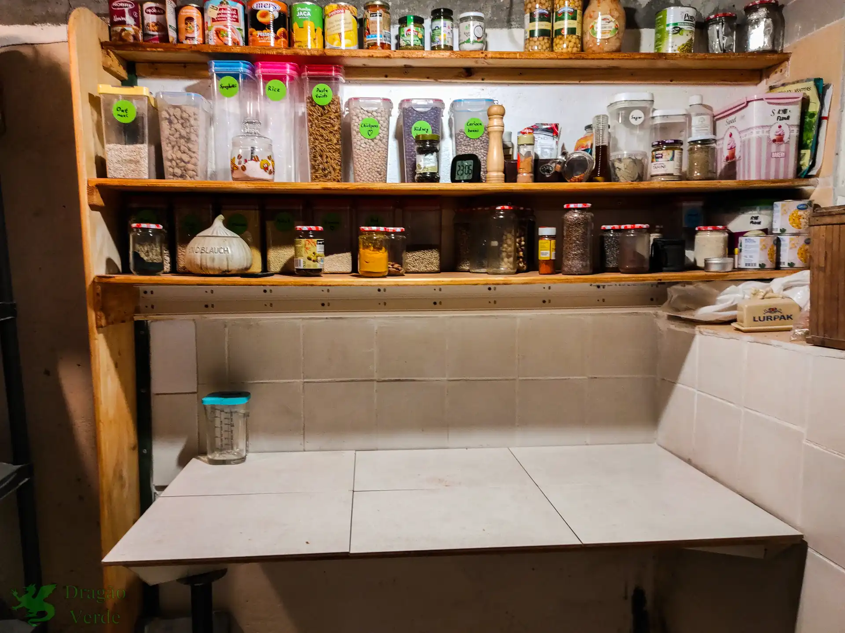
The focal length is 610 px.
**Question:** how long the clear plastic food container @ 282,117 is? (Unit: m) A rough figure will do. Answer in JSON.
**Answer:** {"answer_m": 0.3}

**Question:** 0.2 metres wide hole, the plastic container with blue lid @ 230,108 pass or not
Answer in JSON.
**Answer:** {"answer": true}

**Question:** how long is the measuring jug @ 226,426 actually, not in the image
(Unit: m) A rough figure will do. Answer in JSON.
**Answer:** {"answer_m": 0.2}

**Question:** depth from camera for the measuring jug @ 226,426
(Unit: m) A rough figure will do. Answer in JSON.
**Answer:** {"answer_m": 1.6}

